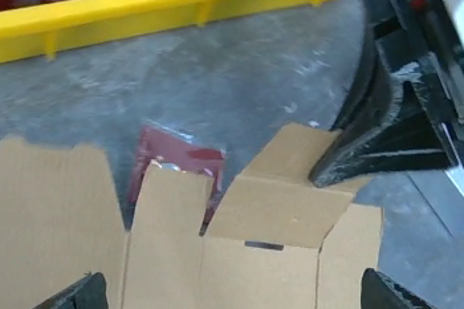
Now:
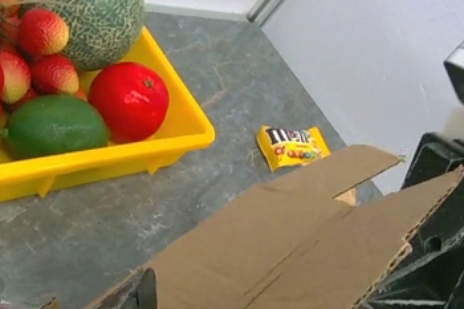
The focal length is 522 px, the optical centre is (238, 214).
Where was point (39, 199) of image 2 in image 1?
[197, 30]
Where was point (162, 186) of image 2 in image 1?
[326, 21]
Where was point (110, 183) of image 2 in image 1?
[270, 16]
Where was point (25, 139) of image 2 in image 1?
out of view
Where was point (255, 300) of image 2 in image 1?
moved
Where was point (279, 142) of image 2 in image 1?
out of view
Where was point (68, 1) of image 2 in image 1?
out of view
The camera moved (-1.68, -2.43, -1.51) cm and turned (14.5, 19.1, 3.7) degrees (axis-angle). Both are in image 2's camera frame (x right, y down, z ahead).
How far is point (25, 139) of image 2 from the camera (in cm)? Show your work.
In image 1: out of view, so can't triangulate
Depth ≈ 40.4 cm
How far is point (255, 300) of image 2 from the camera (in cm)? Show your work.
In image 1: it moved, so can't triangulate
Depth ≈ 14.5 cm
